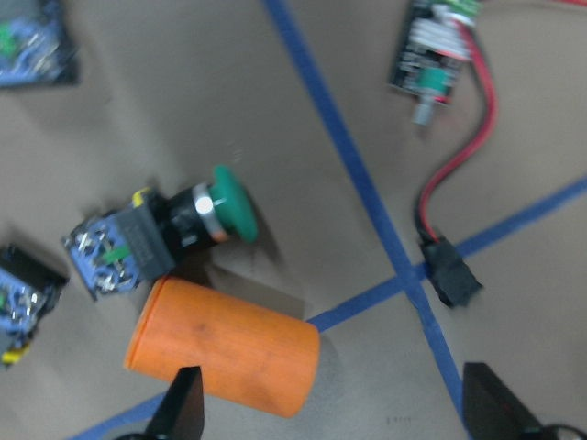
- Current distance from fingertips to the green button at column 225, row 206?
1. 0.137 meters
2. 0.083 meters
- 2
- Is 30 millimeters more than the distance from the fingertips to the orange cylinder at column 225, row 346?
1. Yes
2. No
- 2
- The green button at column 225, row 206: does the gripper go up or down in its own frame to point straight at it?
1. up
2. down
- 1
